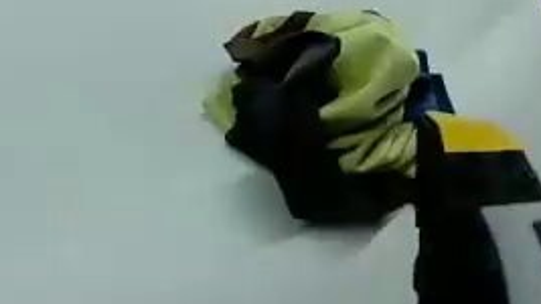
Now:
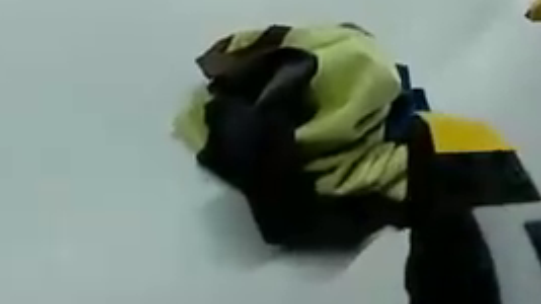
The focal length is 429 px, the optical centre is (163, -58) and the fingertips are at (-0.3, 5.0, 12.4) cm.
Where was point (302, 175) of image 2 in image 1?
[326, 152]
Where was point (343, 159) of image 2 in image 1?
[364, 137]
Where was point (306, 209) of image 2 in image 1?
[330, 186]
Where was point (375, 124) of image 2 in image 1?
[395, 105]
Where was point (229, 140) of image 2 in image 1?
[257, 120]
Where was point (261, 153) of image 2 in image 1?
[287, 131]
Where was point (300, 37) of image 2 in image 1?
[323, 21]
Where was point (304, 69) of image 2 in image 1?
[328, 51]
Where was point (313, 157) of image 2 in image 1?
[335, 134]
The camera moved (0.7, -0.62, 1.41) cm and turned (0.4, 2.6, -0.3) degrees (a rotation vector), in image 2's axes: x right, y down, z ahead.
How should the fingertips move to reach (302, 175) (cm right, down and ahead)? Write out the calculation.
Match in image 1: (326, 152)
Lens distortion: too large to triangulate
Depth by eye ≈ 21.7 cm
Right of the camera ≈ 8.3 cm
Down from the camera ≈ 13.8 cm
From the fingertips = (right, down, depth) - fingertips = (8.3, 13.8, 21.7) - (-0.3, 5.0, 12.4) = (8.6, 8.8, 9.3) cm
If I closed now, would that point be between the fingertips? no
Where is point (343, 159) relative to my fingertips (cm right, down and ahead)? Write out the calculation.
Match in image 1: (364, 137)
Lens distortion: too large to triangulate
Depth by eye ≈ 22.6 cm
Right of the camera ≈ 11.3 cm
Down from the camera ≈ 13.6 cm
From the fingertips = (right, down, depth) - fingertips = (11.3, 13.6, 22.6) - (-0.3, 5.0, 12.4) = (11.6, 8.6, 10.2) cm
If I closed now, would that point be between the fingertips? no
